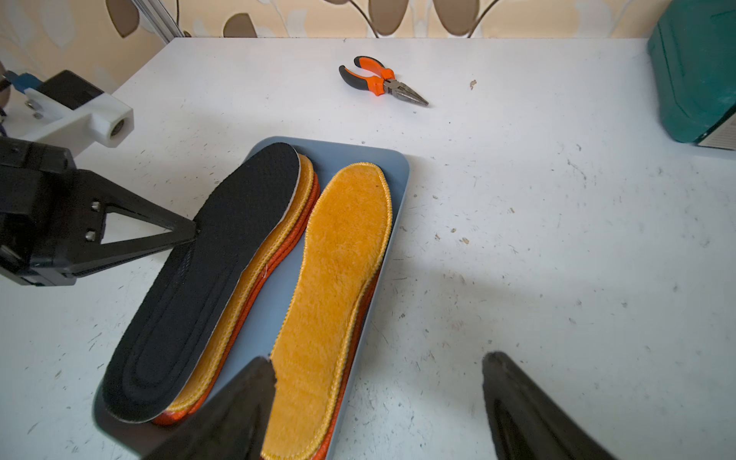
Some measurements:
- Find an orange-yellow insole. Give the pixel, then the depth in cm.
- [278, 239], 24.4 centimetres
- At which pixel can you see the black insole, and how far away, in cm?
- [206, 286], 22.4 centimetres
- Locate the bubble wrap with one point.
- I can't spot any bubble wrap.
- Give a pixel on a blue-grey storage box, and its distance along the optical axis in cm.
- [358, 155], 27.7 centimetres
